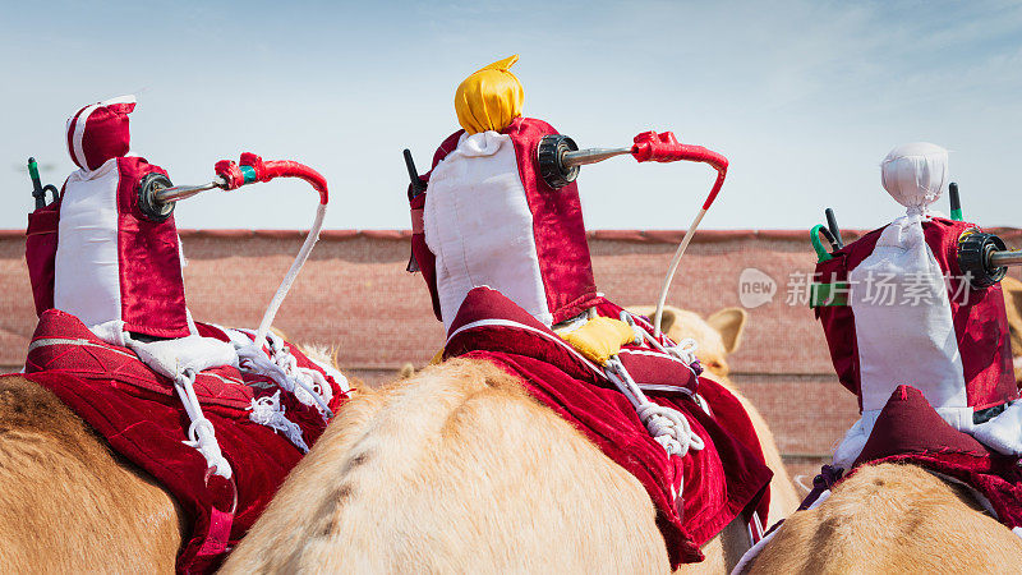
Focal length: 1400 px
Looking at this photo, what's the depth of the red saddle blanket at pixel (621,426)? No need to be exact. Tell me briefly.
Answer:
Roughly 1.9 meters from the viewpoint.
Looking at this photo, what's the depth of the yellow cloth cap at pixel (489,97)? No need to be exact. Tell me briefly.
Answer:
Roughly 2.1 meters from the viewpoint.
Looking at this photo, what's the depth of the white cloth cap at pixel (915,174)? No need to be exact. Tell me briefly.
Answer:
Roughly 2.1 meters from the viewpoint.
